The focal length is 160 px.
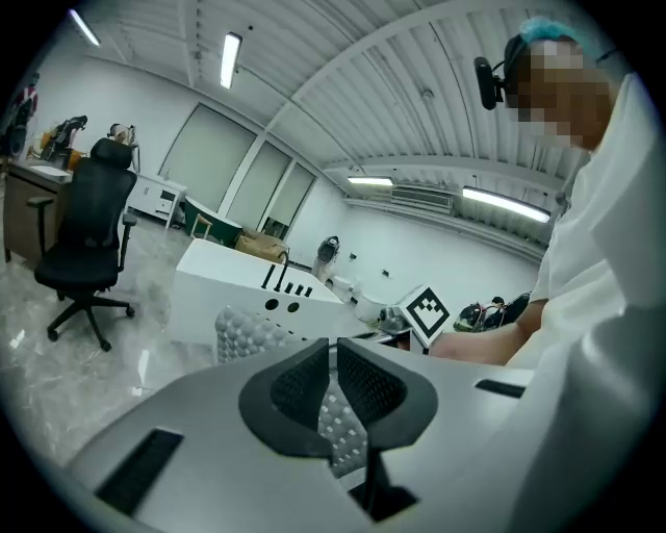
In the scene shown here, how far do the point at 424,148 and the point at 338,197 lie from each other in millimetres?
3108

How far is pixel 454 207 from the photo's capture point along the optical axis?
255.2cm

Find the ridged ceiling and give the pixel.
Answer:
[344, 95]

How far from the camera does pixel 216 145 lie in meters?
2.322

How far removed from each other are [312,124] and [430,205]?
2.738 m

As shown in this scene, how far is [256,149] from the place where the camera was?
2808 millimetres

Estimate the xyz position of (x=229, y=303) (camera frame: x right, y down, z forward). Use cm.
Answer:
(-68.9, 26.6, 91.8)

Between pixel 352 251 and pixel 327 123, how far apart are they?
3.190 metres

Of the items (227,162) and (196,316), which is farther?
(227,162)

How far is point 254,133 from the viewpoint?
2.648 meters

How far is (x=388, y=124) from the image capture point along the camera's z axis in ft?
5.511

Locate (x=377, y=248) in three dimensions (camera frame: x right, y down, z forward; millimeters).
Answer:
(1140, -394, 3975)

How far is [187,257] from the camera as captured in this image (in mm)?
826

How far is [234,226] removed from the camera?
8.842ft

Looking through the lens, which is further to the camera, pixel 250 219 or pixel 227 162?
pixel 250 219

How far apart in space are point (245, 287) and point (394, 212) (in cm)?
392.3

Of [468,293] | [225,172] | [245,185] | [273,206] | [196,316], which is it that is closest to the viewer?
[196,316]

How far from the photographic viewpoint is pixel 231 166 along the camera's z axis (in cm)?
269.6
